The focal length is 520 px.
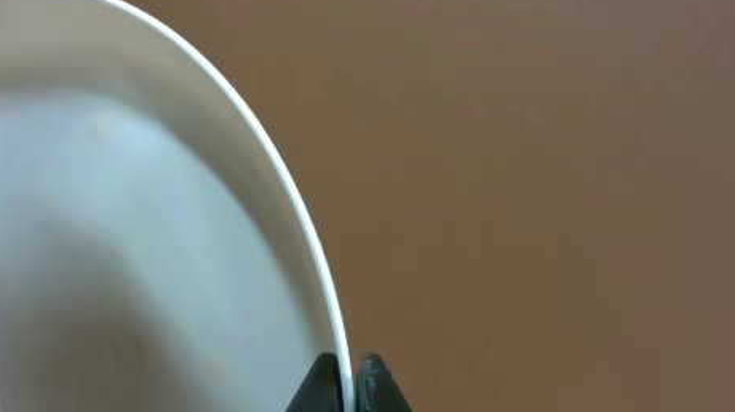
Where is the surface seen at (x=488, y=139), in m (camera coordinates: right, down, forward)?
(0.093, -0.051, 0.401)

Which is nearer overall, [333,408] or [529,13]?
[333,408]

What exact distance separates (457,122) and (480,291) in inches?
5.33

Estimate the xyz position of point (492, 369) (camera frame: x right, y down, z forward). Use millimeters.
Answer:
(100, 131, 424)

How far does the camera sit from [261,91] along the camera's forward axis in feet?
1.47

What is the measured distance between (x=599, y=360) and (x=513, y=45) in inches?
9.69

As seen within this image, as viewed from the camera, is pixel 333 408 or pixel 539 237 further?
pixel 539 237

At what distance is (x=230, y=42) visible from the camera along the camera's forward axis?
1.473ft

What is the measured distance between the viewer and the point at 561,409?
41.4cm

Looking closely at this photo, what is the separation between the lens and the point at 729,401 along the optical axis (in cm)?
38.1

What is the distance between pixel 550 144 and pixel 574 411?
8.17 inches

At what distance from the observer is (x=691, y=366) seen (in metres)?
0.39

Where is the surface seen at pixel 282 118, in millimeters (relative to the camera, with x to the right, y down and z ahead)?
(-74, -76, 445)

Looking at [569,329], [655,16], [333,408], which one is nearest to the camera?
[333,408]

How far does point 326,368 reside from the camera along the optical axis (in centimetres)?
8.3

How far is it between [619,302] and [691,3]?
0.21 metres

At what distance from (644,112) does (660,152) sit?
0.100ft

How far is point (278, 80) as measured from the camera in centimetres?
44.1

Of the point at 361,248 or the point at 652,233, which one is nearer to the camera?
the point at 652,233

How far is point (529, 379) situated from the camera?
41.7 centimetres

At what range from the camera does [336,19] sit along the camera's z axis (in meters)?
0.42

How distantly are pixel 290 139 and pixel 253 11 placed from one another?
0.379 feet

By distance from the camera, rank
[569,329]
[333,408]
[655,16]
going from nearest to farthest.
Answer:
1. [333,408]
2. [655,16]
3. [569,329]
